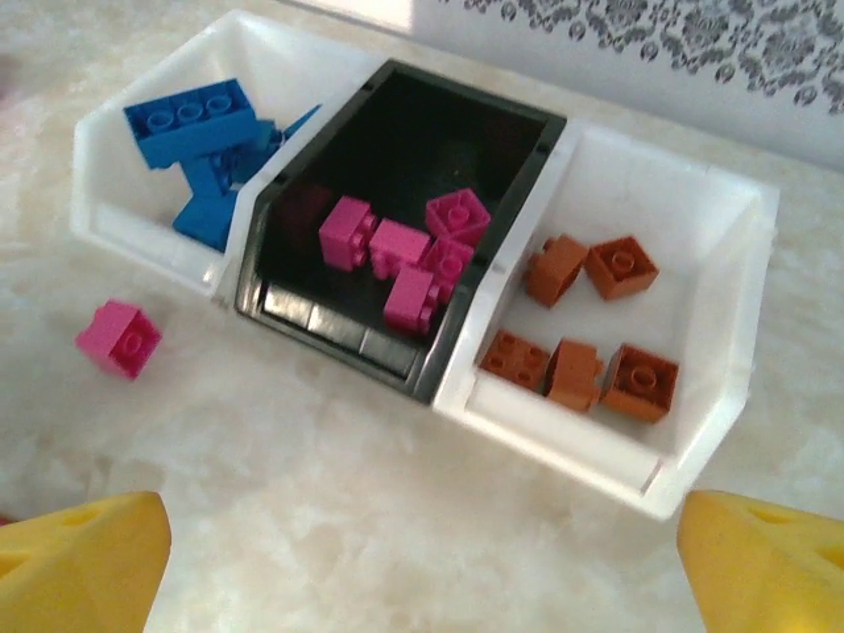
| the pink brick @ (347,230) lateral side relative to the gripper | left |
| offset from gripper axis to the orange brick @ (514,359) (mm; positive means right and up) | (50, -67) |
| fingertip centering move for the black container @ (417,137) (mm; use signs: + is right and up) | (-3, 33) |
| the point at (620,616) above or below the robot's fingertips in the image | below |
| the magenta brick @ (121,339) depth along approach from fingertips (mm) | 176 |
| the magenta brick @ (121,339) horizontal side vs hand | left |
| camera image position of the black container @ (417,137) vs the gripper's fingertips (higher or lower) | higher |
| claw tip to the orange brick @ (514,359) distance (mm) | 194 |
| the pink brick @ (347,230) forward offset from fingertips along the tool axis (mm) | 234 |
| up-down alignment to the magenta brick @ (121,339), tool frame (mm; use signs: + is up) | -56 |
